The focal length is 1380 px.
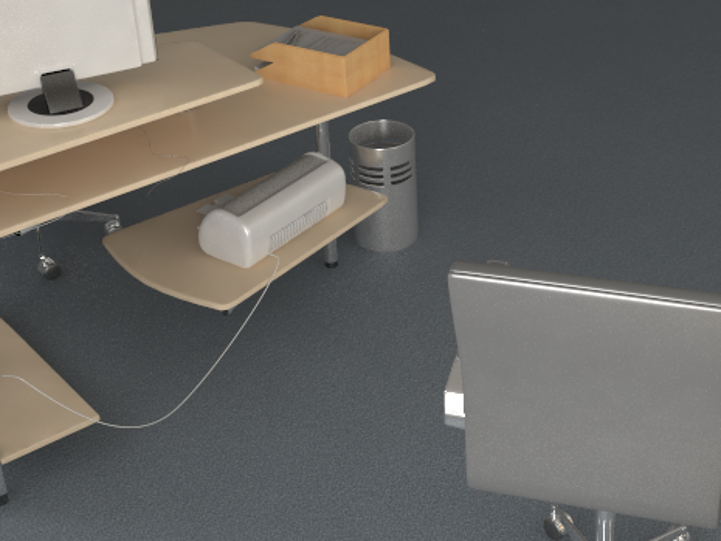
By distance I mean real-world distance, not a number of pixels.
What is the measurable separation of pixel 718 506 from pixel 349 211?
1819 millimetres

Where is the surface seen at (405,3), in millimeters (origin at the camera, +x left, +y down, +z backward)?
(-207, -1221, -6274)

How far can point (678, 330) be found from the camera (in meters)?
2.23

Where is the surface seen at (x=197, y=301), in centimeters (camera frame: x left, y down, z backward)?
(43, 8, -371)

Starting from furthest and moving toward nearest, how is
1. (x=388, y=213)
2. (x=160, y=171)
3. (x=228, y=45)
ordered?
(x=388, y=213) > (x=228, y=45) > (x=160, y=171)

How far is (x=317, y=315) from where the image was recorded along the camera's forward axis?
4.12m

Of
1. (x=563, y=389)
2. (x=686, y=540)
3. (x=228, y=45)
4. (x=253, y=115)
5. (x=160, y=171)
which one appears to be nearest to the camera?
(x=563, y=389)

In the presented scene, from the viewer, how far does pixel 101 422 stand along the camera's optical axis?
11.4 ft

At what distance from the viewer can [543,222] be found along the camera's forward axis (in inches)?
178

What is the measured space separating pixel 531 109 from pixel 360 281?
1.36 metres

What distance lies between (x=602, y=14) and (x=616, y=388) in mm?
3951

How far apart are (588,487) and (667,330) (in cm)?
46

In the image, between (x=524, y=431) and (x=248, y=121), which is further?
(x=248, y=121)

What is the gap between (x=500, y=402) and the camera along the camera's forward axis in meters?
2.52

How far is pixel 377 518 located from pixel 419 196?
5.32ft

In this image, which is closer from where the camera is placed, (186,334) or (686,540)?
(686,540)

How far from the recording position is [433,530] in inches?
130

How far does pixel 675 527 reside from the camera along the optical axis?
3.17 m

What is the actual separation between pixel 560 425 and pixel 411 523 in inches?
35.6

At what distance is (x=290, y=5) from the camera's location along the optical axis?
6.32 metres

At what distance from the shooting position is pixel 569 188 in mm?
4706

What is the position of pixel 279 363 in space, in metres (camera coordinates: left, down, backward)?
(0.23, 0.26, -3.92)

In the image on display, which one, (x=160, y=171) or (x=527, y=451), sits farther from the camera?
(x=160, y=171)
